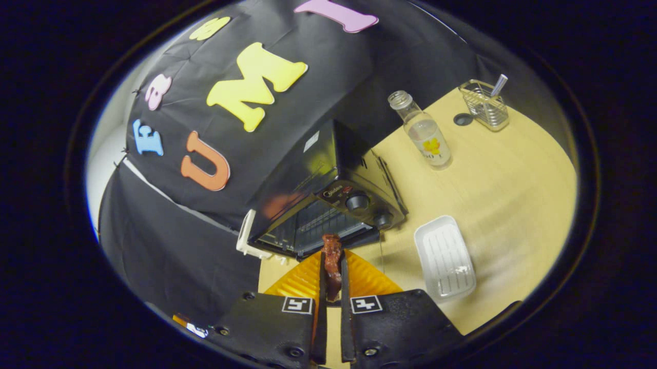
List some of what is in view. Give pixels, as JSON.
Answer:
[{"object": "wire basket", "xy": [485, 105]}]

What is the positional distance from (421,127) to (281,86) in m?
0.488

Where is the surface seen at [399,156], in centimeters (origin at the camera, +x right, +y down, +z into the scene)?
(19.6, -10.5, 41.8)

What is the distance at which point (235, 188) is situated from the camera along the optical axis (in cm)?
75.8

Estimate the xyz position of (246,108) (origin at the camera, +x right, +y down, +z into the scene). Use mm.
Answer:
(-313, -350, 500)

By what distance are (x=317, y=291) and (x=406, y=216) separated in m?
0.293

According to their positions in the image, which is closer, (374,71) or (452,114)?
(452,114)

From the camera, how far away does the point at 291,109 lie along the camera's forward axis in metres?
0.515

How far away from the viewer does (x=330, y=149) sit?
24.7cm

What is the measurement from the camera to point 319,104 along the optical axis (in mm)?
502

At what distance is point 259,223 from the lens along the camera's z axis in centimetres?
33.7

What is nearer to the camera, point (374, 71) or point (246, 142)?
point (374, 71)

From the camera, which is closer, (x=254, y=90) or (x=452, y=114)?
(x=452, y=114)

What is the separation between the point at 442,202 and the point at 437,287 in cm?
17.9

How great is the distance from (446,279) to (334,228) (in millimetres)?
277

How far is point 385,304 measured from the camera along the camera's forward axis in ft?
0.184

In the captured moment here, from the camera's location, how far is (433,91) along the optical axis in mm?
407

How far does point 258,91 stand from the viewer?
45.6 centimetres
